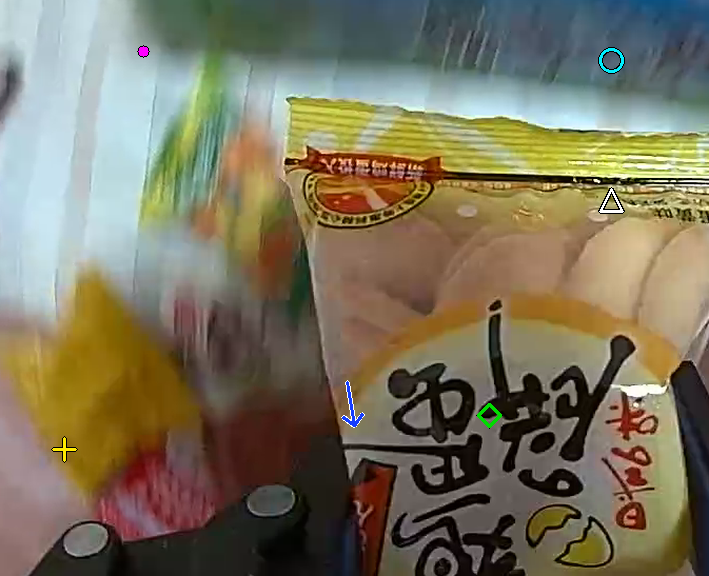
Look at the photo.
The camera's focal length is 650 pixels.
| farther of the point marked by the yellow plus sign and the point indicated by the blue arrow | the point marked by the yellow plus sign |
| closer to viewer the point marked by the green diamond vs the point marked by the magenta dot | the point marked by the green diamond |
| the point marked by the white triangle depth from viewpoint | 9.7 centimetres |
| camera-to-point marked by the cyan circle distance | 23.0 centimetres |
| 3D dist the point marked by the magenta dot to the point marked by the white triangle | 23.8 centimetres |
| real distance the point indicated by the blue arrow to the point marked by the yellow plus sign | 23.0 centimetres |
